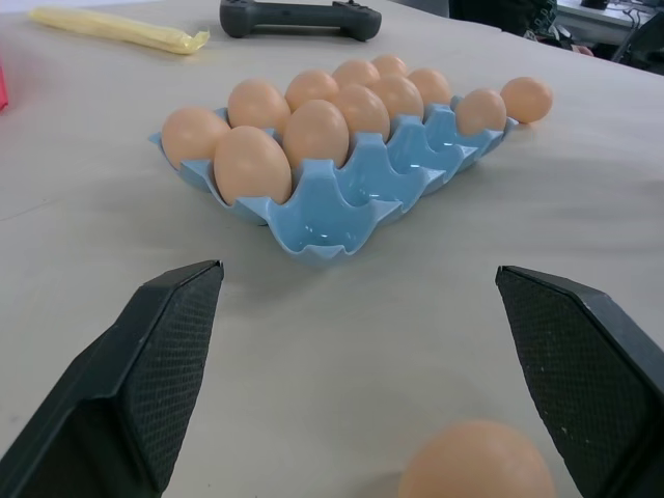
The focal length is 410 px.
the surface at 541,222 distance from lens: 0.251 m
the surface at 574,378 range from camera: 0.072 m
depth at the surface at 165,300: 0.071 m
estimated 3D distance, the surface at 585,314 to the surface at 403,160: 0.186 m
